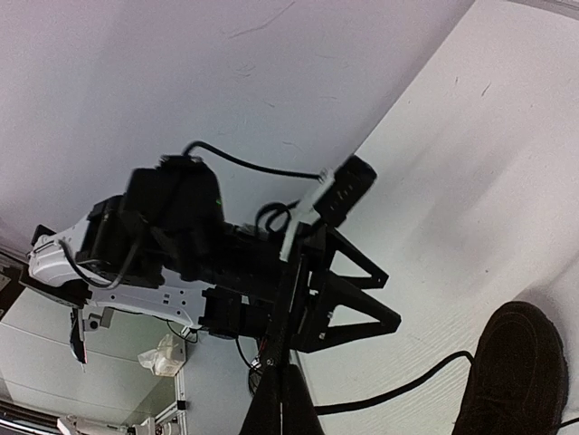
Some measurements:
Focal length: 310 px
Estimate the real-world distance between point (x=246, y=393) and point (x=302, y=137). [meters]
0.514
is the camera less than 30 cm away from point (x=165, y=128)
No
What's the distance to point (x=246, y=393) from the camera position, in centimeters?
56.2
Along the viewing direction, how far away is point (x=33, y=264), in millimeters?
333
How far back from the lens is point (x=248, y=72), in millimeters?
462
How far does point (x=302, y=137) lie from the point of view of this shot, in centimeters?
55.4
